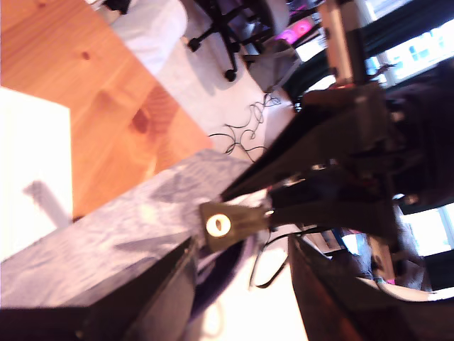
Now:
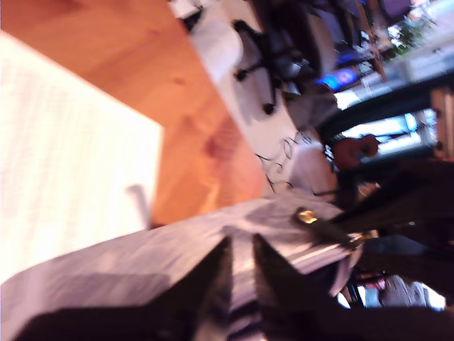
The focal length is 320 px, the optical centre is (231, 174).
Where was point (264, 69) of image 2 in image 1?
[218, 34]
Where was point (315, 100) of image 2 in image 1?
[276, 58]
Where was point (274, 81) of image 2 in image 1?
[231, 45]
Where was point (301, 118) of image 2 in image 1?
[266, 80]
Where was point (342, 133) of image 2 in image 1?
[310, 88]
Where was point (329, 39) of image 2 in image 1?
out of view
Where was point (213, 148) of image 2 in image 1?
[144, 122]
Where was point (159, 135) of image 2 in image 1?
[69, 118]
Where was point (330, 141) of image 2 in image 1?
[300, 98]
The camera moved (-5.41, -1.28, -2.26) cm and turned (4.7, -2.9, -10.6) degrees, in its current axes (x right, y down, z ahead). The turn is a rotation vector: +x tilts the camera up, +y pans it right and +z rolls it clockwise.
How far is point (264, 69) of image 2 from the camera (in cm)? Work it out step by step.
Same point in image 1: (218, 34)
Lens distortion: small
Without the rotation = (218, 34) rotated by (-4.7, 2.9, 10.6) degrees = (257, 65)
Shift in x = 257 - 264 = -7 px, too small to triangulate
Estimated depth ≈ 264.9 cm
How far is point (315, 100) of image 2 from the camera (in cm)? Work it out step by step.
Same point in image 1: (276, 58)
Lens distortion: small
Without the rotation = (276, 58) rotated by (-4.7, 2.9, 10.6) degrees = (309, 97)
Shift in x = 309 - 315 = -6 px, too small to triangulate
Estimated depth ≈ 285.0 cm
